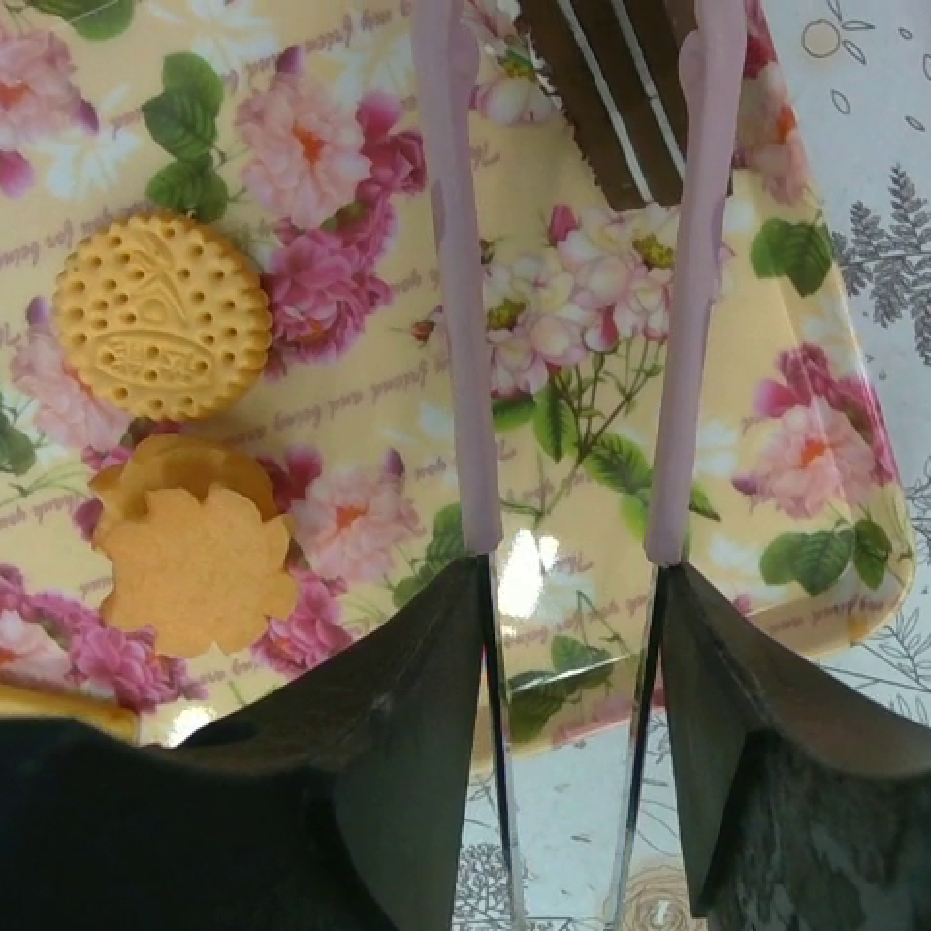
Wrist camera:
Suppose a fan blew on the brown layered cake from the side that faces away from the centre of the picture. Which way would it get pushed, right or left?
left
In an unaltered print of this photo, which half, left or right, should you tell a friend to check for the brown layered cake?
right
